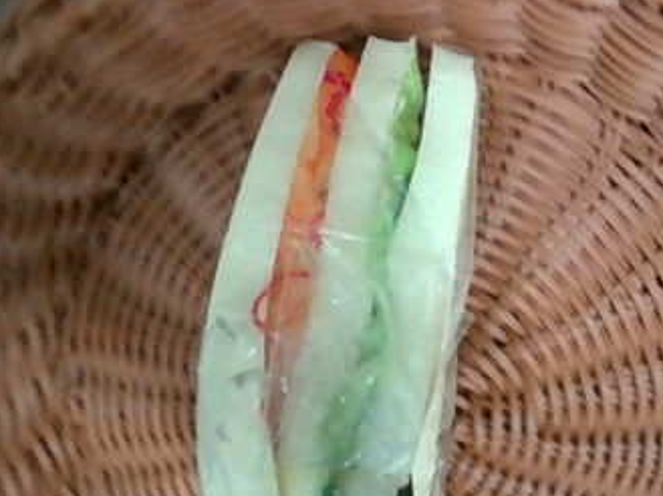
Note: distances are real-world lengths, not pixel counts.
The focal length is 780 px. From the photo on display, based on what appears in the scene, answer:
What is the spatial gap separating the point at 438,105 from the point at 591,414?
107 mm

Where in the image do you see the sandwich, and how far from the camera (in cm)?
[341, 305], 13.8 cm

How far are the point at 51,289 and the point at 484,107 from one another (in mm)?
139

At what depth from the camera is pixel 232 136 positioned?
22.4cm

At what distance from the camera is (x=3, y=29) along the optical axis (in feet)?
0.62

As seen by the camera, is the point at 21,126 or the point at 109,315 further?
the point at 109,315

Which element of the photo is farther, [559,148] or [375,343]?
[559,148]

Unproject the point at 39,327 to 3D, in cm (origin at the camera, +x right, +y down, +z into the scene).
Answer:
(-8.7, 2.4, 24.8)

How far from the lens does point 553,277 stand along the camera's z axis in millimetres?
219

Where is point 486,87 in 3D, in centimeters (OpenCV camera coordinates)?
(4.3, -4.4, 20.9)

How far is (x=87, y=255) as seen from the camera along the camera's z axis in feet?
0.79

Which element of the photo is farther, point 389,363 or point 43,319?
point 43,319

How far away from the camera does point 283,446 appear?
0.13 metres

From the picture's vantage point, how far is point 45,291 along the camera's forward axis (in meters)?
0.24

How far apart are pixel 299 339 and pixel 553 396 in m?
0.12

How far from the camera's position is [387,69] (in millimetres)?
178

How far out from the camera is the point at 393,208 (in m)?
0.15

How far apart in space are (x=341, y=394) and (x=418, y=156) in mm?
53
